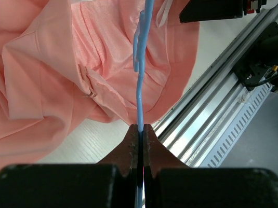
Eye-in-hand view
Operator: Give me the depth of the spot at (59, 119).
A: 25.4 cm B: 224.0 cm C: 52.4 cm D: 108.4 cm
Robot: A
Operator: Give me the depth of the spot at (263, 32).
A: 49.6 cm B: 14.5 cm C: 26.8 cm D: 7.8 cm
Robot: A
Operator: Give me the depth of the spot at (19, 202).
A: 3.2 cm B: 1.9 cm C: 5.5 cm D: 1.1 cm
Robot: A
